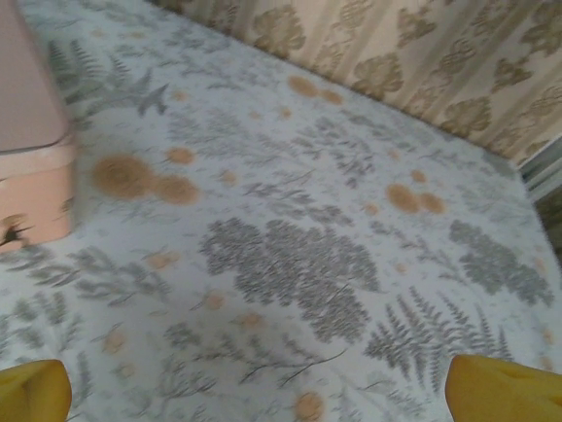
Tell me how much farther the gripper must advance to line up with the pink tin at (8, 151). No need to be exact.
10 cm more.
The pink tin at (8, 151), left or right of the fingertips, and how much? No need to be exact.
Roughly 11 cm left.
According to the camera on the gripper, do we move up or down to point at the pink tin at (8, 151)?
Up, in its own frame.
